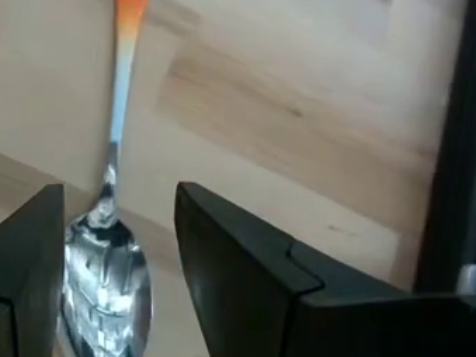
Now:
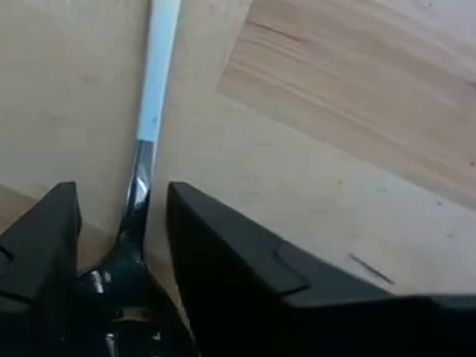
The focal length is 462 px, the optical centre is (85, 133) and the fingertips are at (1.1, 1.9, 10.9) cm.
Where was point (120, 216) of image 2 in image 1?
[99, 185]
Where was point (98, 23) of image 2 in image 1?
[85, 72]
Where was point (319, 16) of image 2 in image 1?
[210, 69]
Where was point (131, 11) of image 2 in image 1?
[102, 66]
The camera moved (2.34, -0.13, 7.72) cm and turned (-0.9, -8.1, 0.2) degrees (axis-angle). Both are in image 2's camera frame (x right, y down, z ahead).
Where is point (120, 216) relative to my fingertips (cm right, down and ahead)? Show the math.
In image 1: (99, 185)
Lens distortion: small
Without the rotation = (99, 185) rotated by (0.9, 8.1, -0.2) degrees = (165, 178)
Shift in x = 165 - 120 = 45 px
Pixels from centre = 165 - 85 = 80 px
Depth = (focal length × move right - pixels from centre × move ahead) / shift = (462 × 2.34 - 80 × 7.72) / 45 = (1081.08 - 617.6) / 45 = 463.48 / 45 = 10.3 cm
Right of the camera = (x - centre x) × depth / focal length = (120 - 85) × 10.3 / 462 = 0.8 cm
Down from the camera = (y - centre y) × depth / focal length = (216 - 133) × 10.3 / 462 = 1.9 cm
From the fingertips = (right, down, depth) - fingertips = (0.8, 1.9, 10.3) - (1.1, 1.9, 10.9) = (-0.3, 0.0, -0.6) cm
Between the fingers? yes
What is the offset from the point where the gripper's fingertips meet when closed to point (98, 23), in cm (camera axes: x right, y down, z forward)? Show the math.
In image 1: (85, 72)
Lens distortion: small
Without the rotation = (85, 72) rotated by (0.9, 8.1, -0.2) degrees = (151, 64)
Shift in x = 151 - 98 = 53 px
Pixels from centre = 151 - 85 = 66 px
Depth = (focal length × move right - pixels from centre × move ahead) / shift = (462 × 2.34 - 66 × 7.72) / 53 = (1081.08 - 509.52) / 53 = 571.56 / 53 = 10.8 cm
Right of the camera = (x - centre x) × depth / focal length = (98 - 85) × 10.8 / 462 = 0.3 cm
Down from the camera = (y - centre y) × depth / focal length = (23 - 133) × 10.8 / 462 = -2.6 cm
From the fingertips = (right, down, depth) - fingertips = (0.3, -2.6, 10.8) - (1.1, 1.9, 10.9) = (-0.8, -4.5, -0.1) cm
Between the fingers? no
